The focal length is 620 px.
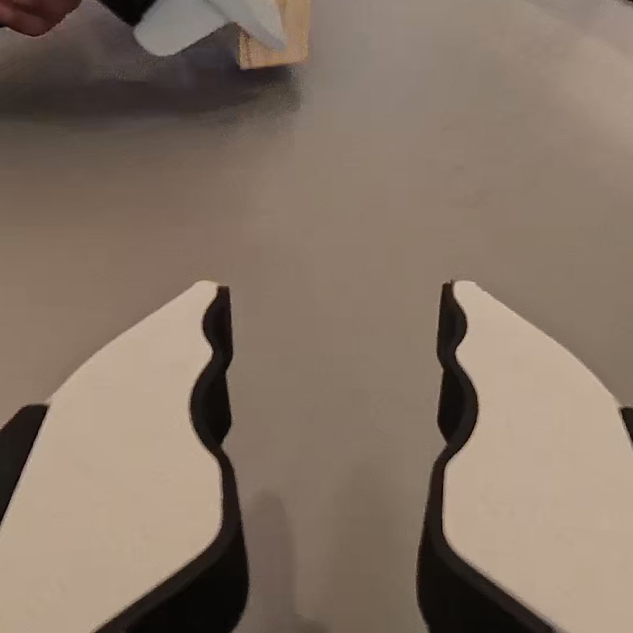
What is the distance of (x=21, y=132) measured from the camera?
0.323 meters

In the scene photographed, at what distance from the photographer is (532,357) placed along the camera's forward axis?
0.332 ft

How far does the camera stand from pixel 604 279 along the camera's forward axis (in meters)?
0.278

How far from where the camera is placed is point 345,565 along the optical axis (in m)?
0.198

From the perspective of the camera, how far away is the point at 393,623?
18.8 centimetres

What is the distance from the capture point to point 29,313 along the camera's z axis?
0.835ft
